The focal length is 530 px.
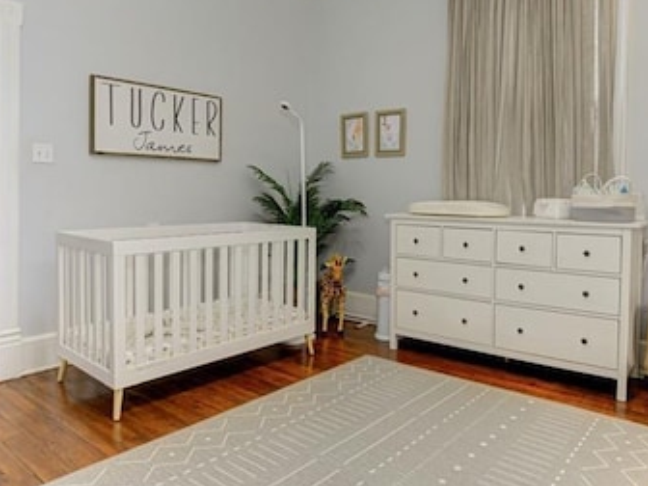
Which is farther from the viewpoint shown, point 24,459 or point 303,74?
point 303,74

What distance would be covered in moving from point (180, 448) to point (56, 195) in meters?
1.71

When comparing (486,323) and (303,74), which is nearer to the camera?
(486,323)

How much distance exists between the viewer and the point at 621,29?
114 inches

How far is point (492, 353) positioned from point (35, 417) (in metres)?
2.36

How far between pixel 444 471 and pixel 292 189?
115 inches

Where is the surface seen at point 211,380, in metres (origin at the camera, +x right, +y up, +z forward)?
(-0.61, -0.74, 2.99)

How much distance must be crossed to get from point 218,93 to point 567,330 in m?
2.82

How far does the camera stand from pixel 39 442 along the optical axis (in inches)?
89.4

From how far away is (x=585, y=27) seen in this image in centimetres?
298

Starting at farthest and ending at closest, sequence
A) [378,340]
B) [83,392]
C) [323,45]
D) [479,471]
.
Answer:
[323,45] → [378,340] → [83,392] → [479,471]

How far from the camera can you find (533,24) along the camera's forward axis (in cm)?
319

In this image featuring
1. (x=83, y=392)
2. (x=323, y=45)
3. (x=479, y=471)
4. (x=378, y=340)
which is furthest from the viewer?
(x=323, y=45)

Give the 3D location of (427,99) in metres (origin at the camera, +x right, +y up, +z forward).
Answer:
(0.78, 1.08, 3.83)

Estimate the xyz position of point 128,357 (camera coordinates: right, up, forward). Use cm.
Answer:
(-90, -52, 255)

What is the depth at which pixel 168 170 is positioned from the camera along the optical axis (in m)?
3.63

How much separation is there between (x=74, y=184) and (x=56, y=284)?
0.59 meters

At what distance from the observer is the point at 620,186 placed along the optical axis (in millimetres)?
2773

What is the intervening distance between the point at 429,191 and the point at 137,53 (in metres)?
2.21

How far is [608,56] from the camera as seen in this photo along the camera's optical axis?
2915mm

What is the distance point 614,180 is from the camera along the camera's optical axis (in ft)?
9.26

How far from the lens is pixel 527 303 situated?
2.92m

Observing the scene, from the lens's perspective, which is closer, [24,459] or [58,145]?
[24,459]
